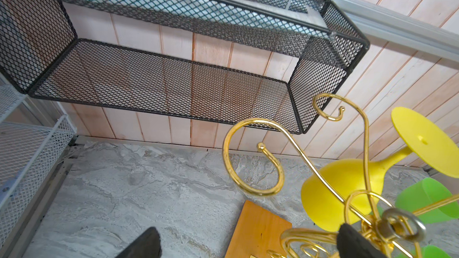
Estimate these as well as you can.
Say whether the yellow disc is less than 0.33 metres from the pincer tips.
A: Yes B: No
A: Yes
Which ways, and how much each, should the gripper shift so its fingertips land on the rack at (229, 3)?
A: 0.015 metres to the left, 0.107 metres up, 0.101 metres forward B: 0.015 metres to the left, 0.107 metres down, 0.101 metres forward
A: 0.015 metres to the left, 0.107 metres up, 0.101 metres forward
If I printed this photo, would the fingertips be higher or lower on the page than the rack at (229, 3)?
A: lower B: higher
A: lower
